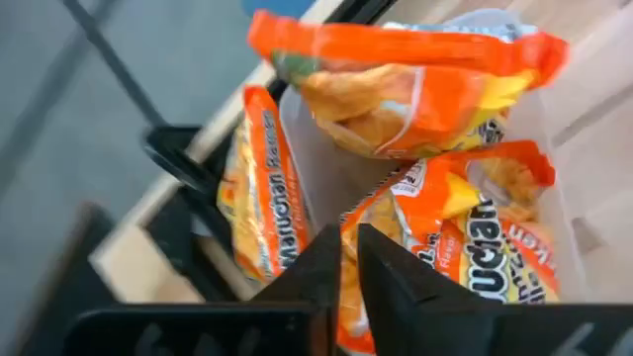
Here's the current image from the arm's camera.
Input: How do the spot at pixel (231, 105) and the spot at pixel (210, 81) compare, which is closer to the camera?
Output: the spot at pixel (231, 105)
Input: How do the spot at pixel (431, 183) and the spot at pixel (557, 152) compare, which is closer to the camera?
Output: the spot at pixel (431, 183)
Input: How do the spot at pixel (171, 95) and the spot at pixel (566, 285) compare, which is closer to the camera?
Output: the spot at pixel (566, 285)
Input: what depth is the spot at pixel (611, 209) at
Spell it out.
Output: nineteen centimetres
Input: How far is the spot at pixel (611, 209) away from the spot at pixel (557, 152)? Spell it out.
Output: five centimetres
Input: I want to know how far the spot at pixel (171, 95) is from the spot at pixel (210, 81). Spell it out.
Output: twenty centimetres
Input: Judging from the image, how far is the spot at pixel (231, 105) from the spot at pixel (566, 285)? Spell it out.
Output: twenty-eight centimetres
